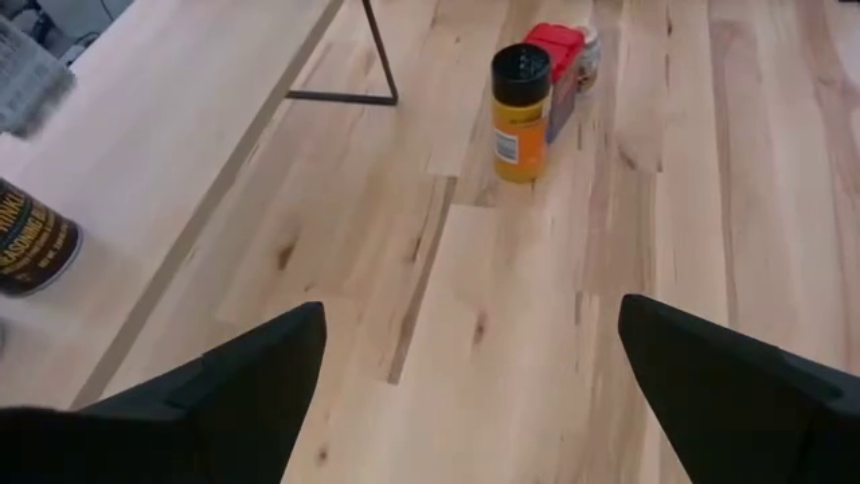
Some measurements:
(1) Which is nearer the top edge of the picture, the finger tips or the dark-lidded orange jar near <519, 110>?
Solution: the dark-lidded orange jar near <519, 110>
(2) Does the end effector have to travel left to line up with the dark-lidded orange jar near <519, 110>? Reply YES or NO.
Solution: NO
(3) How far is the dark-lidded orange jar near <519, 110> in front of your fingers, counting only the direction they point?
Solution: 24.7cm
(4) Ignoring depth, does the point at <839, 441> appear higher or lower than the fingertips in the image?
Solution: lower
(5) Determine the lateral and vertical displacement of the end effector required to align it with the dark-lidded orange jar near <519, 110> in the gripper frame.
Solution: 5.4cm to the right, then 4.0cm up
